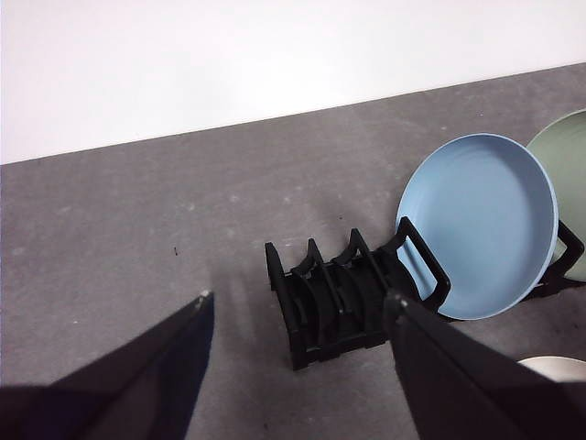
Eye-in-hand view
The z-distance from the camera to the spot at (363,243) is 0.479 m.
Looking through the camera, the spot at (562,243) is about 0.502 m away.
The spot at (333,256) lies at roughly 0.568 m from the camera.
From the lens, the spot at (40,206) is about 0.649 m away.
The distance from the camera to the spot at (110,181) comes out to 0.687 m.
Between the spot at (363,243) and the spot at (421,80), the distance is 0.522 m.
